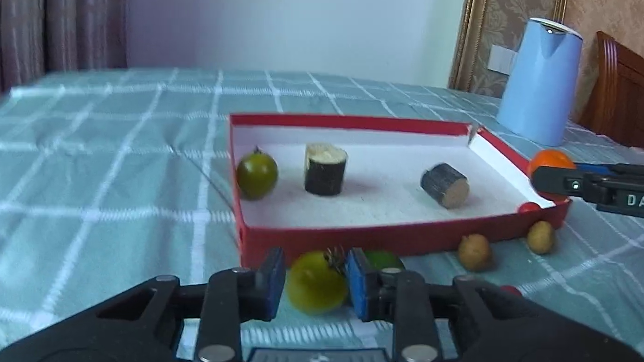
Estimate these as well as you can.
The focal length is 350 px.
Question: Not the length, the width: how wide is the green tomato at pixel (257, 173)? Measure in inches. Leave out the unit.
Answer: 1.3

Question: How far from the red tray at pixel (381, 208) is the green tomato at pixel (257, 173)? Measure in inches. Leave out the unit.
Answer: 4.2

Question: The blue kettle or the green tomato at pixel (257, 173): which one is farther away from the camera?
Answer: blue kettle

